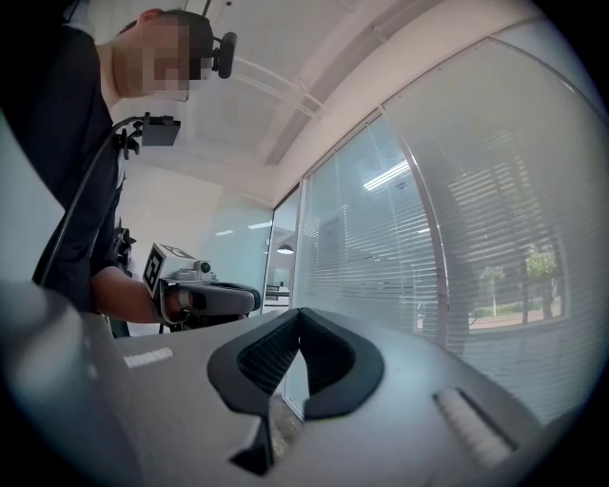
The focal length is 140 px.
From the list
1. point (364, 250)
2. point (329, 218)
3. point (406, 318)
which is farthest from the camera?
point (329, 218)

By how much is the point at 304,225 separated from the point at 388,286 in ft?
2.86

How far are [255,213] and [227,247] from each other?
63.0 cm

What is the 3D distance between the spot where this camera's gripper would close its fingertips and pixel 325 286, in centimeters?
83.7

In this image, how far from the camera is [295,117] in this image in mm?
1791

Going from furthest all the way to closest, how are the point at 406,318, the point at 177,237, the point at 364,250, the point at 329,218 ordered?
the point at 177,237 → the point at 329,218 → the point at 364,250 → the point at 406,318

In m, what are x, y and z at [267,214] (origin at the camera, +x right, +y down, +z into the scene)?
(-0.506, -0.337, 2.130)

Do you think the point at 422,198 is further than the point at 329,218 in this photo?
No

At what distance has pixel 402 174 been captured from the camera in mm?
589

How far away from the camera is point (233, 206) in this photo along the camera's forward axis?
6.191 ft

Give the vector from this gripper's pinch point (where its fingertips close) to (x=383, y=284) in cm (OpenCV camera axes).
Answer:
(37.0, 16.2, 46.9)

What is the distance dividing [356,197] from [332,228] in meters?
0.26

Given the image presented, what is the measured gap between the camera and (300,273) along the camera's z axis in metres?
1.16

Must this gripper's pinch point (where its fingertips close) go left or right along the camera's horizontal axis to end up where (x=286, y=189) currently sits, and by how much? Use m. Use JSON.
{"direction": "left", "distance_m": 0.184}

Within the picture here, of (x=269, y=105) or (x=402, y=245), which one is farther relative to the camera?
(x=269, y=105)

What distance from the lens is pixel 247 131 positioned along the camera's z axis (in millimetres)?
1982

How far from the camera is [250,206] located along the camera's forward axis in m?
2.02

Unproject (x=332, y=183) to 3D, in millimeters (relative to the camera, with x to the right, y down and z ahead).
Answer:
(243, -421, 1078)

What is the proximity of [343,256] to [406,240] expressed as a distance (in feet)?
1.21

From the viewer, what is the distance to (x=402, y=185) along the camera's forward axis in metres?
0.58

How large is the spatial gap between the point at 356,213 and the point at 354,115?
94.9 cm

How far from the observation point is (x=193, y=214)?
5.180 feet

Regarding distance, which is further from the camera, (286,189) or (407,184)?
(286,189)

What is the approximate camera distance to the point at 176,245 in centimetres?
140.4

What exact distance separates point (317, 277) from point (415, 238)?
2.154 ft

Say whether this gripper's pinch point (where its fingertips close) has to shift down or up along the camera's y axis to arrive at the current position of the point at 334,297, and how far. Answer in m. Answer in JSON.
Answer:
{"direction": "down", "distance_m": 0.304}

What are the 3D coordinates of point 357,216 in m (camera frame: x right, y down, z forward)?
(0.326, -0.120, 0.807)
